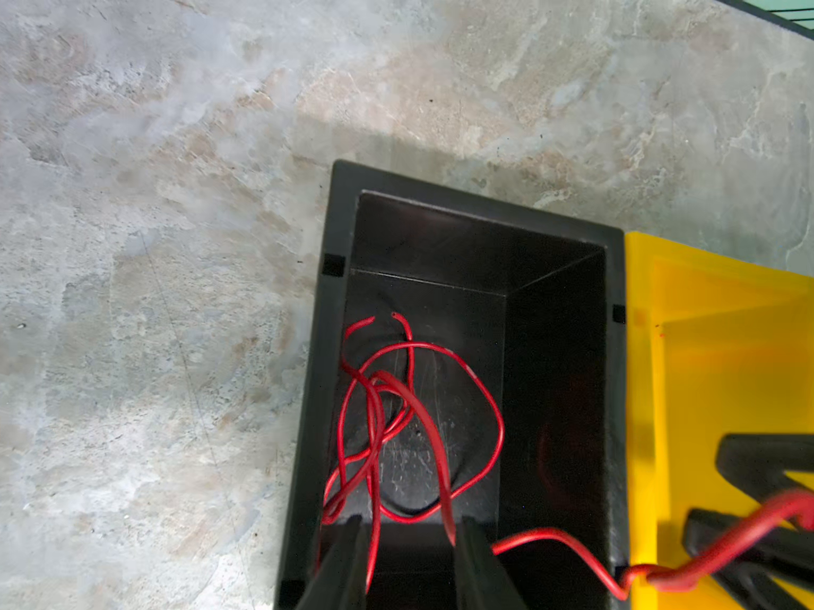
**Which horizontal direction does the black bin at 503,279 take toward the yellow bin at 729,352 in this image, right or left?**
Right.

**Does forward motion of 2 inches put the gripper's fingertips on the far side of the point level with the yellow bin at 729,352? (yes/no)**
No.

